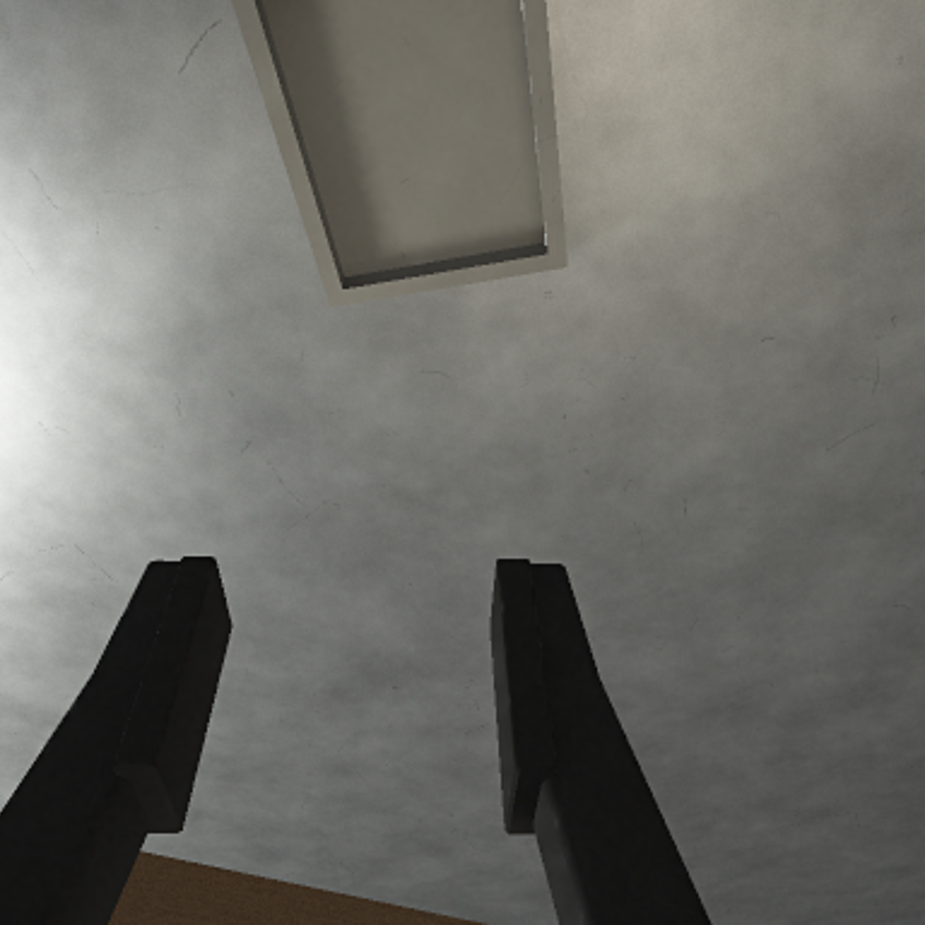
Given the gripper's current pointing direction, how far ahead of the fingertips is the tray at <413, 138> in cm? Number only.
22.5
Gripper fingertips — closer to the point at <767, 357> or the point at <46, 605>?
point at <767, 357>
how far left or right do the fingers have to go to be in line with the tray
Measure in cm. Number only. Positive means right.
0.4
